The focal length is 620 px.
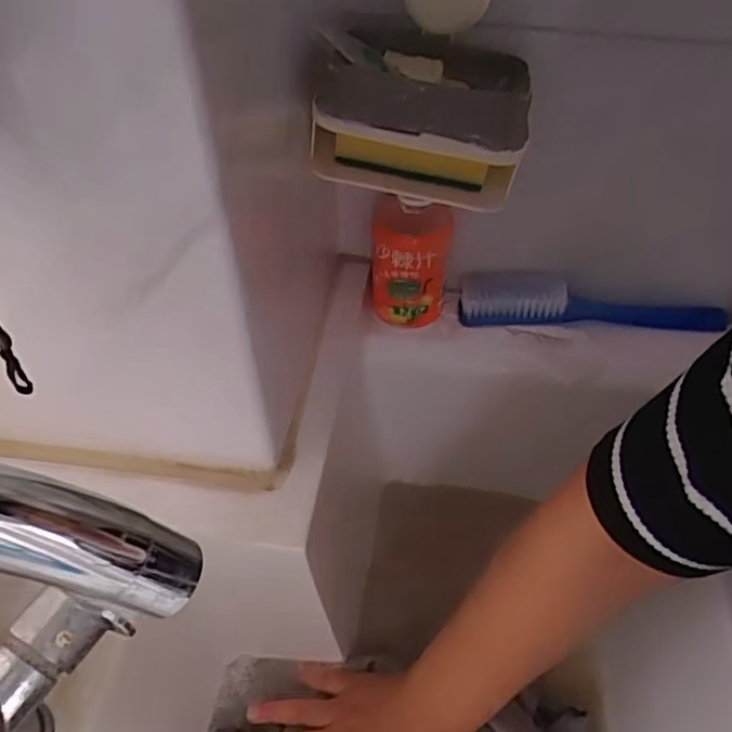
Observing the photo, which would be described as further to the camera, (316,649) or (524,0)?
(316,649)

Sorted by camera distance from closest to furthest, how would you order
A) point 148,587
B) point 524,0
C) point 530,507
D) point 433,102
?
point 148,587, point 433,102, point 524,0, point 530,507

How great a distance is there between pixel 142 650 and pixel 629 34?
0.57 m

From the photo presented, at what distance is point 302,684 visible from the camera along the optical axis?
521 millimetres

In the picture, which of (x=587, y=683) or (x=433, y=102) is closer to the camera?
(x=433, y=102)

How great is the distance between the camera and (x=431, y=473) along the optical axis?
651 mm

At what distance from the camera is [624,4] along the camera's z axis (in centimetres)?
40.4

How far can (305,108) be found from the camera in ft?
1.24

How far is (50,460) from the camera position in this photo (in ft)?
1.43

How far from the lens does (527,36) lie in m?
0.41

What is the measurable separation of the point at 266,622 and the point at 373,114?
38.2cm

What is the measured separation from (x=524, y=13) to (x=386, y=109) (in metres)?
0.13

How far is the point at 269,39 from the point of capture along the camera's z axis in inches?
17.39

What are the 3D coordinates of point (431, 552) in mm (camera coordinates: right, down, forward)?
(65, 186, 617)

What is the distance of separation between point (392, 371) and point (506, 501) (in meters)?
0.20

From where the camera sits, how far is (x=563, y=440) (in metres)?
0.59

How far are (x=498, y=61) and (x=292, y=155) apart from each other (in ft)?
0.48

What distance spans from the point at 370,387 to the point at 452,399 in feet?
0.25

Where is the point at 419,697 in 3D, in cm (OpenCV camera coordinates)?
(3.9, 23.9, 44.6)

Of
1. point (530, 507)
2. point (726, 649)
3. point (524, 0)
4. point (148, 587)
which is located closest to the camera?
point (148, 587)

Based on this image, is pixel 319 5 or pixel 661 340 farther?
pixel 661 340

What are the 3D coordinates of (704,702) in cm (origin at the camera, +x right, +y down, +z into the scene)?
(27.8, 27.6, 50.6)

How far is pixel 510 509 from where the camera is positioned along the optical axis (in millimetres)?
648
